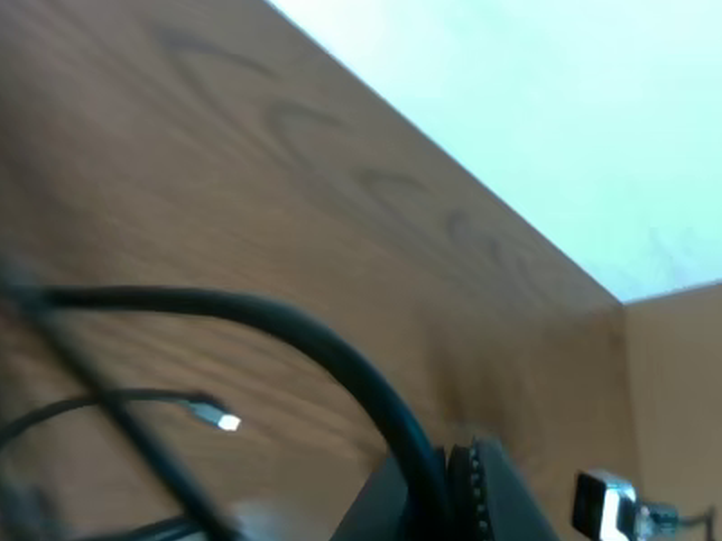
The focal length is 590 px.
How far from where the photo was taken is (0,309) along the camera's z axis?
312 millimetres

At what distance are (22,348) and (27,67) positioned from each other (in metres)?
0.156

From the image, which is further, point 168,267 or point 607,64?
point 607,64

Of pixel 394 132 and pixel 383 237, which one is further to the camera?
pixel 394 132

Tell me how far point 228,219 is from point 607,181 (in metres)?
0.486

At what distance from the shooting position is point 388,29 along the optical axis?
51.8 cm

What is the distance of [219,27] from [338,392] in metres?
0.292

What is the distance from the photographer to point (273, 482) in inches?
15.81

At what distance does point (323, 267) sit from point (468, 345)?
0.209m

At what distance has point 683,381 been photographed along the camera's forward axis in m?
0.910

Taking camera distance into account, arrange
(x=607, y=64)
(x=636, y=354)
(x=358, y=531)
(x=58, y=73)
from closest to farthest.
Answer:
(x=358, y=531) → (x=58, y=73) → (x=607, y=64) → (x=636, y=354)

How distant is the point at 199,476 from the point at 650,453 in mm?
810

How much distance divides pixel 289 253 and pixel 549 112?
0.323 metres

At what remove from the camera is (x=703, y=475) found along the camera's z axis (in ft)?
2.763

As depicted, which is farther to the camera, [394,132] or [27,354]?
[394,132]

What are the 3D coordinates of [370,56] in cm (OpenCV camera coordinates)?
(1.1, -20.0, 54.9)

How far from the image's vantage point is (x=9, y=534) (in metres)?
0.293

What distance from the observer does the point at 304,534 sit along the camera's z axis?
40.9 centimetres

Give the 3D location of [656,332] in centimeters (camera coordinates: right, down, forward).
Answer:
(51.9, 11.0, 97.0)

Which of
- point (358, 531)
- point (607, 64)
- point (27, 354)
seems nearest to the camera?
point (358, 531)

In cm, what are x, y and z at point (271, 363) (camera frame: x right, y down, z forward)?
(-6.0, 6.5, 42.2)

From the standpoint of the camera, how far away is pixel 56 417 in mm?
318

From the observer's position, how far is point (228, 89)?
0.451 metres
